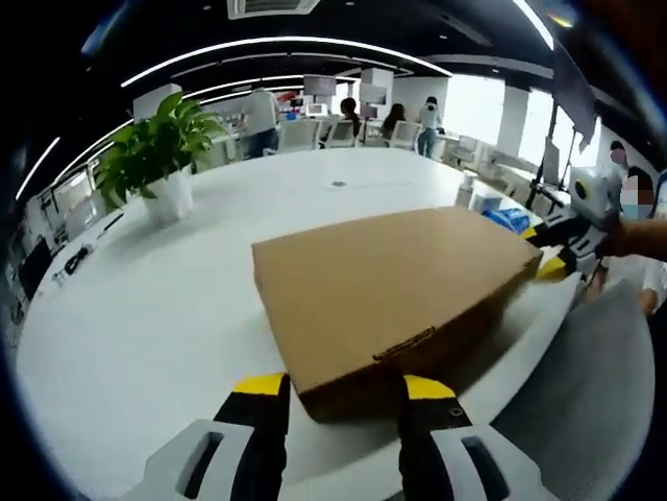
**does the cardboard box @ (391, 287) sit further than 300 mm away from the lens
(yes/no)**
no

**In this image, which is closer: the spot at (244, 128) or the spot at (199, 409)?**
the spot at (199, 409)

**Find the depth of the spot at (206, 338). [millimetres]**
217 mm

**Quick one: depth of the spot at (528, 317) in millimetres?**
249 mm

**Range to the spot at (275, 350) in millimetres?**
217 mm

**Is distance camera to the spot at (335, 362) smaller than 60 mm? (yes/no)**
no

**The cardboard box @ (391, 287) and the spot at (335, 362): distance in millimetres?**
60 mm

